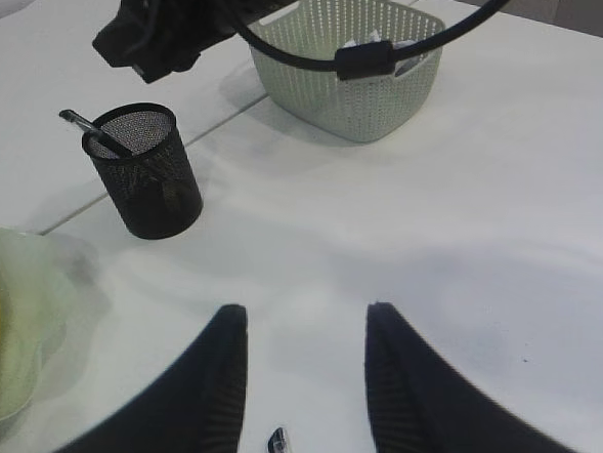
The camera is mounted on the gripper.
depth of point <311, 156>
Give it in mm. 556 mm, roughly.
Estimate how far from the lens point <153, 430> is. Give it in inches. The camera is 2.8 in from point <153, 430>.
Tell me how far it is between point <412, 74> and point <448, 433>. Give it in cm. Around 48.6 cm, point to point.
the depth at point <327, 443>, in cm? About 34.7 cm from the camera.
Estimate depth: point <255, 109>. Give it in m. Maybe 0.630 m.
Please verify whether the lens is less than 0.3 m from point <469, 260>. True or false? False.
